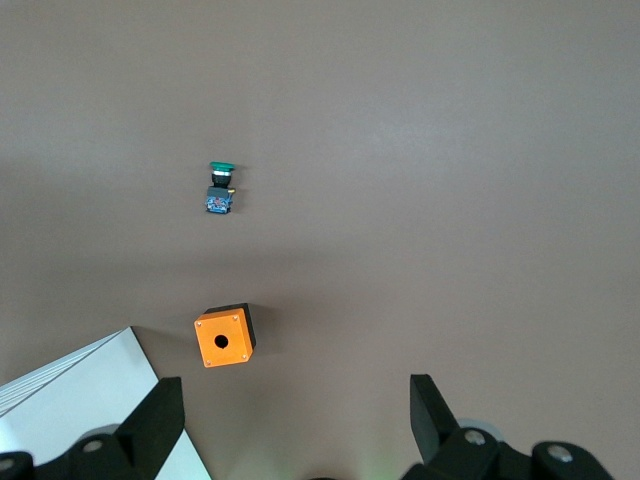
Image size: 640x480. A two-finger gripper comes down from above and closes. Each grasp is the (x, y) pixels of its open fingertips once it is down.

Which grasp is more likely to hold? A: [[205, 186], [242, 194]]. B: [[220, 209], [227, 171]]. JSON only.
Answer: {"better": "A", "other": "too_narrow"}

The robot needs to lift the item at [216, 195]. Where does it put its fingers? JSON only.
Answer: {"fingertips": [[206, 185], [242, 191]]}

